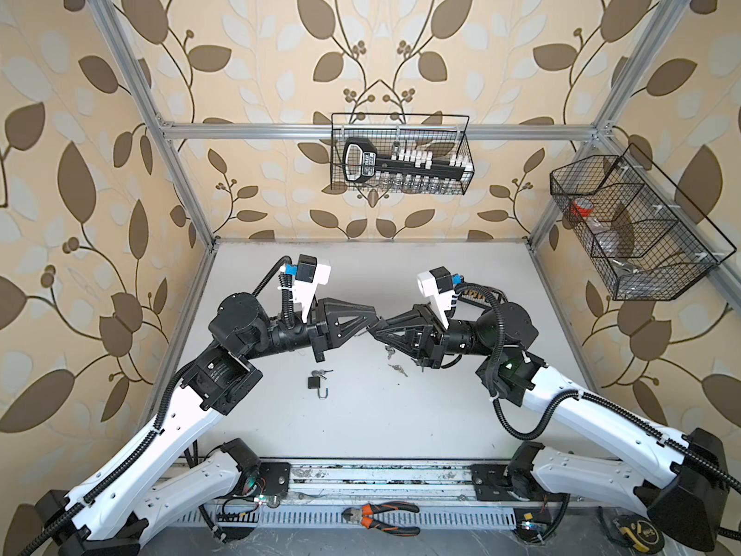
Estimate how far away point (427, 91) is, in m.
0.867
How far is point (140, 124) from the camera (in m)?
0.897
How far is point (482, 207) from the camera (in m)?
1.143
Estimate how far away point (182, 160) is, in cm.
102.8
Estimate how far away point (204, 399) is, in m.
0.451
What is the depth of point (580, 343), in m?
1.024
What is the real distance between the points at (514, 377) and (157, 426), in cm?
50.6
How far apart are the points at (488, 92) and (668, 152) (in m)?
0.414
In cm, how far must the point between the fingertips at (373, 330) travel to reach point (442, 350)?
10.7
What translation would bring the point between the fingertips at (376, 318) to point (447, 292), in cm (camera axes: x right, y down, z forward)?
10.6, -4.1, -1.9
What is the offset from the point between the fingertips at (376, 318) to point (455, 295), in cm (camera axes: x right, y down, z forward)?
12.3, -3.5, -0.3
